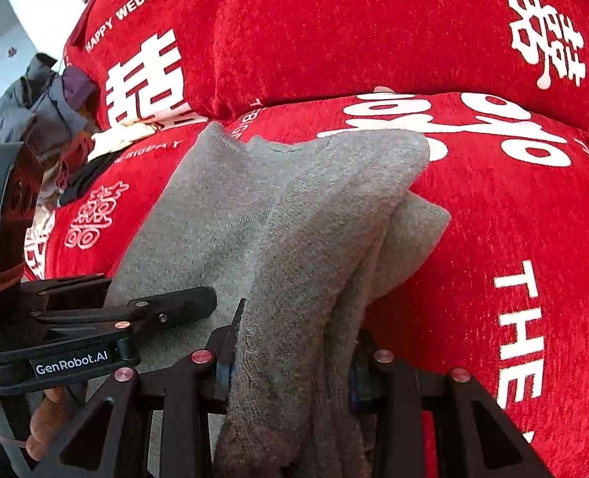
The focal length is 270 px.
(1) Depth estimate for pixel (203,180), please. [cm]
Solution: 20.3 centimeters.
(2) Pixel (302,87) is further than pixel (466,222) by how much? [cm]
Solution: 22.9 centimeters.
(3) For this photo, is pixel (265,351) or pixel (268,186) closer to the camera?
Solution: Pixel (265,351).
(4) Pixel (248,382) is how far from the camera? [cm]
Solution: 7.3 centimeters.
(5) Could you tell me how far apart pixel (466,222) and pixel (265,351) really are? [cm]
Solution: 19.3 centimeters.
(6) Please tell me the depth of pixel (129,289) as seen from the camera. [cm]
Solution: 14.7 centimeters.
